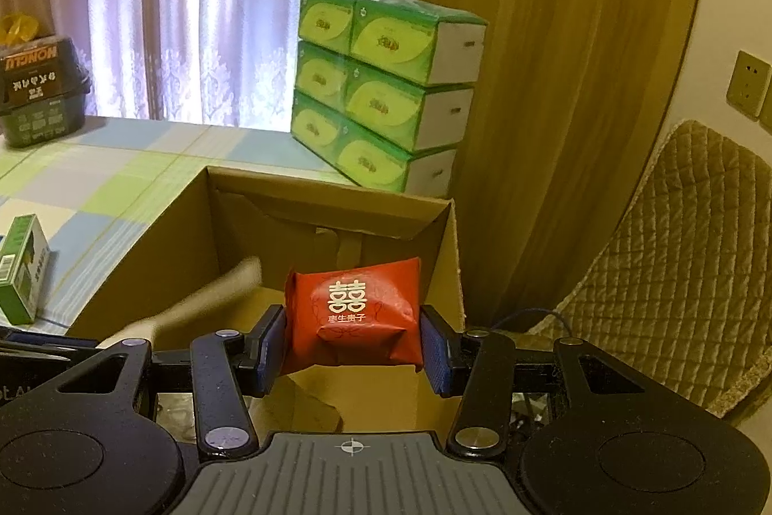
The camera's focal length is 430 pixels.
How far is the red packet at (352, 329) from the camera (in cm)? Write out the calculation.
Actual span ≈ 3.2 cm
Edge pixels: (349, 270), (355, 364)
Span in the image = √((355 − 349)² + (364 − 270)²) = 94 px
Depth = focal length × actual span ÷ span in the image = 430 × 3.2 ÷ 94 = 14.6 cm
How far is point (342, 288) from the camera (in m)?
0.143
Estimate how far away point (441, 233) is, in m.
0.351
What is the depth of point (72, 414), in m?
0.054
